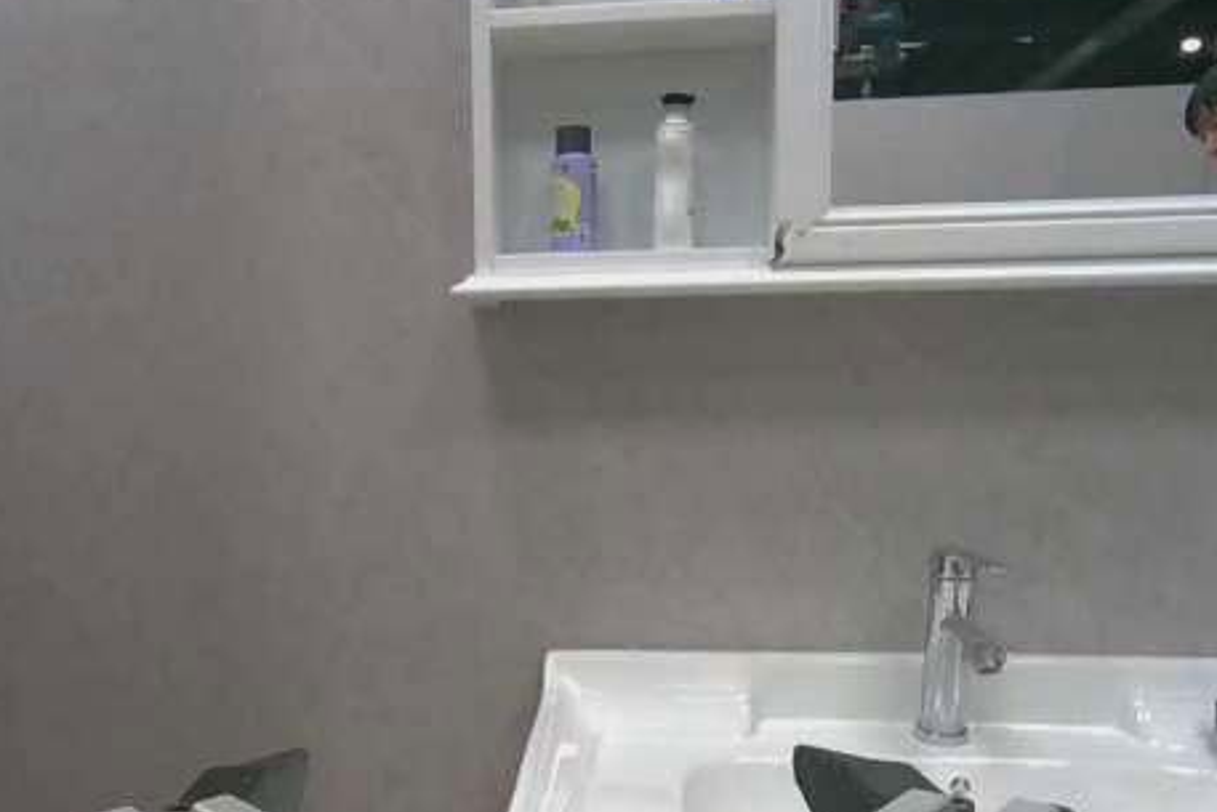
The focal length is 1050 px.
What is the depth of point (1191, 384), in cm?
96.2
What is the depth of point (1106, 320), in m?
0.963
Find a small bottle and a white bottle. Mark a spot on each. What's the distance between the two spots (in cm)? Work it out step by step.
Small bottle: pixel (576, 174), depth ≈ 93.5 cm
White bottle: pixel (675, 139), depth ≈ 92.9 cm
Offset in the image plane ≈ 9.2 cm
Depth offset = 93.5 - 92.9 = 0.6 cm
Total distance = √(offset in the image plane² + depth offset²) = √(9.2² + 0.6²) = 9.2 cm
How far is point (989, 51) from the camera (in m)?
0.877
